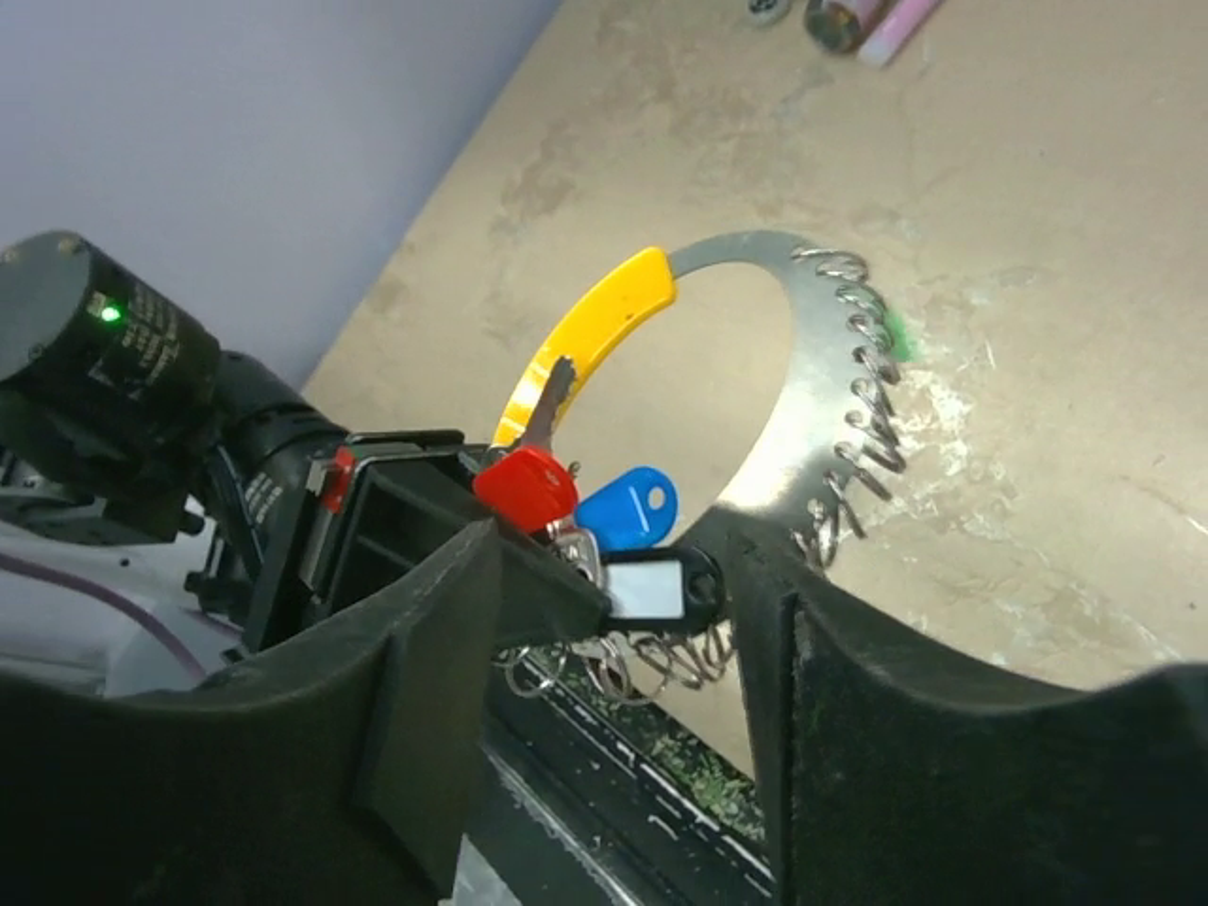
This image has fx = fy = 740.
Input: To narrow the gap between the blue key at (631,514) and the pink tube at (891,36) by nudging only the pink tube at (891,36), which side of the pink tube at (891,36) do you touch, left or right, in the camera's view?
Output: Right.
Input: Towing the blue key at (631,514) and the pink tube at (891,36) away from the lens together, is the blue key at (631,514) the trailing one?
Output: Yes.
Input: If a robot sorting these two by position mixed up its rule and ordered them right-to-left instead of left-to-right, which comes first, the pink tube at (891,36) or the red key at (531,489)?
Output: The pink tube.
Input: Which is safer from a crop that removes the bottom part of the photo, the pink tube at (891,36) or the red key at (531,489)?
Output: The pink tube.
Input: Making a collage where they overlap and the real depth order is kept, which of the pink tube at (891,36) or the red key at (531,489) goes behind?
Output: The pink tube.
